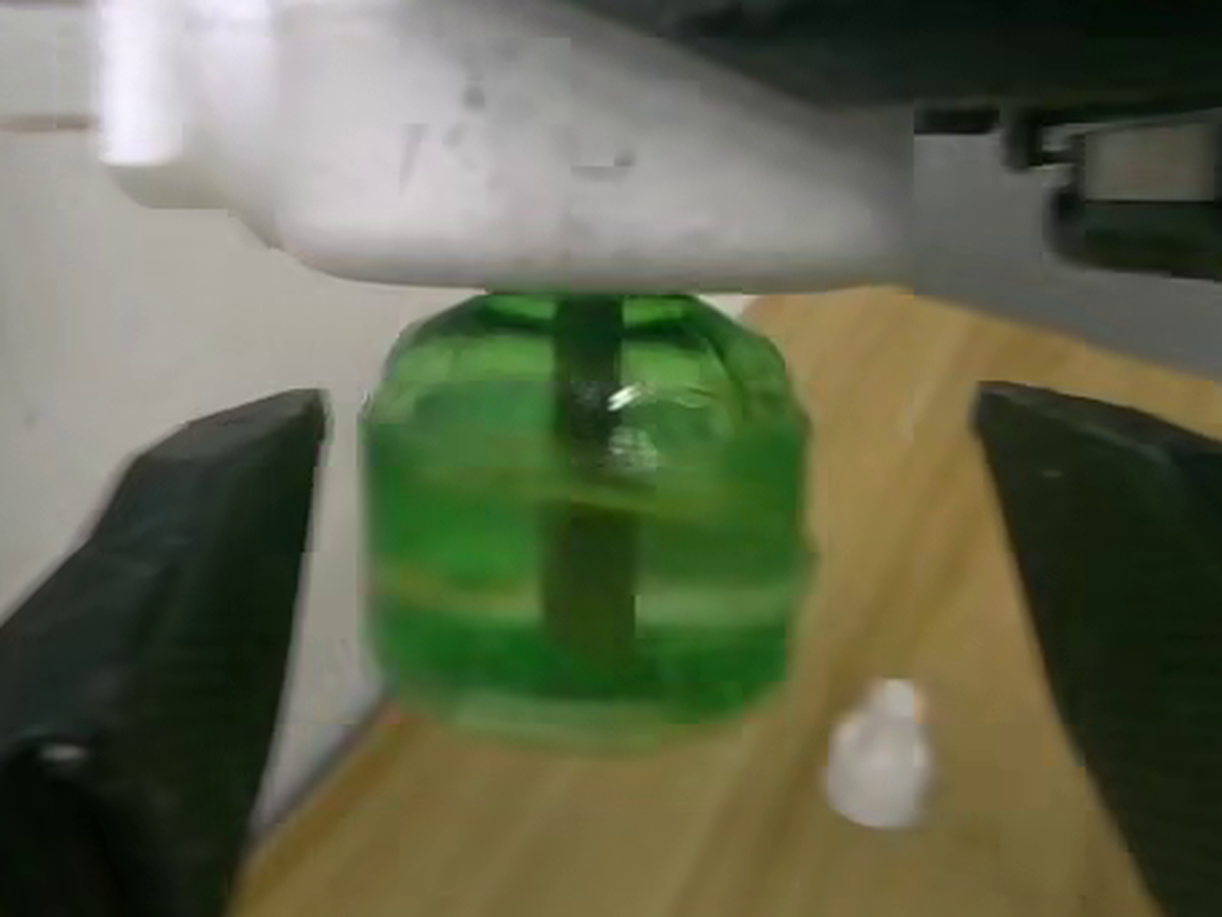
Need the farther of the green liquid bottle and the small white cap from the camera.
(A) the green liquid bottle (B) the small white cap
B
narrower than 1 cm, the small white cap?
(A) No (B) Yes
A
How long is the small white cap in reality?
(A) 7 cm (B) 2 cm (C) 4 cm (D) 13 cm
C
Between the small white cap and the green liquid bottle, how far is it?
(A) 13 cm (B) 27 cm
B
